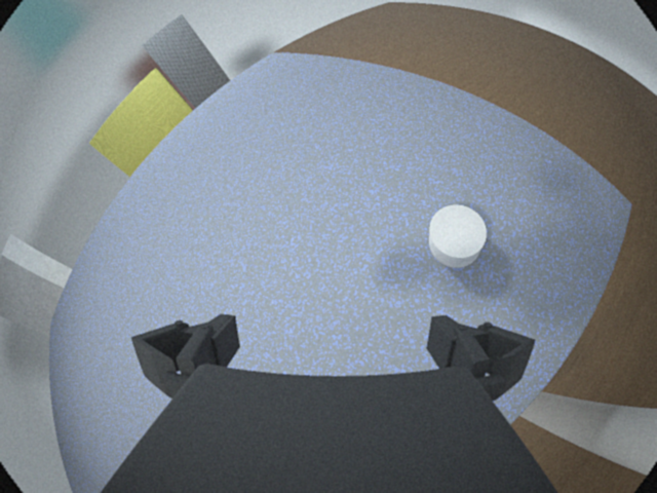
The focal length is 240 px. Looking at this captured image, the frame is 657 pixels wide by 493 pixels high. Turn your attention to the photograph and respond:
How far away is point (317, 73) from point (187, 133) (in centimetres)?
44.4

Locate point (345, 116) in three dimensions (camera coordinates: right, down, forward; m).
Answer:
(0.027, -0.210, 0.357)

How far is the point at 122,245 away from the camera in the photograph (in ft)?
1.586

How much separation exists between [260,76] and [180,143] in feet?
1.059

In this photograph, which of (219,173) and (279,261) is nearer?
(279,261)

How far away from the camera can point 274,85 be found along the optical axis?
52.7 centimetres

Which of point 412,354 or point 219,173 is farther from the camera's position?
point 219,173

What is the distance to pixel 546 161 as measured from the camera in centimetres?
20.5

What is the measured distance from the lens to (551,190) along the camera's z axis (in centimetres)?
19.1

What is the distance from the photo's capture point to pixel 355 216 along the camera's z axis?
26.7cm

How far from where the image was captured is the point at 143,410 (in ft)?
0.827

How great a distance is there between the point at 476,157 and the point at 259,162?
12.82 inches

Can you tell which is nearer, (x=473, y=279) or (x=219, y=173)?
(x=473, y=279)

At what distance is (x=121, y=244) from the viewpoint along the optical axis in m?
0.489

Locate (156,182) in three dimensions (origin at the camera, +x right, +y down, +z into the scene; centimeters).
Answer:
(-47.8, -17.8, 54.5)

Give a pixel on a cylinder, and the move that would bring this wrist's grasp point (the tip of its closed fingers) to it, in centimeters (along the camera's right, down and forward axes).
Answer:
[456, 235], offset (10.9, -5.6, 7.1)

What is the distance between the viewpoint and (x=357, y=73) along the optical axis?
0.418 m

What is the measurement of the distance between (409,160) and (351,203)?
9.1cm
